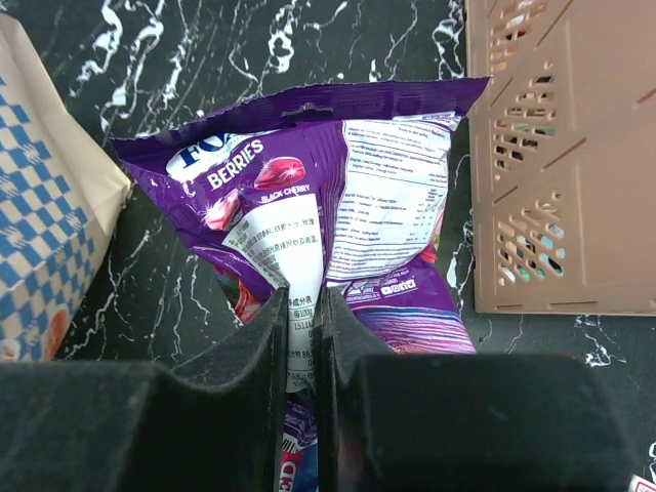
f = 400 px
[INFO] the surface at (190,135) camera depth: 13.5 centimeters
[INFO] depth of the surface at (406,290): 16.7 centimeters
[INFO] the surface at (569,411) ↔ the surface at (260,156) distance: 12.0 centimeters
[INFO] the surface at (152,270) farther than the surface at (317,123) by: 20.7 centimeters
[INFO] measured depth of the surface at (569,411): 3.1 centimeters
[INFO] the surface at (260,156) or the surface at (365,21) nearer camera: the surface at (260,156)
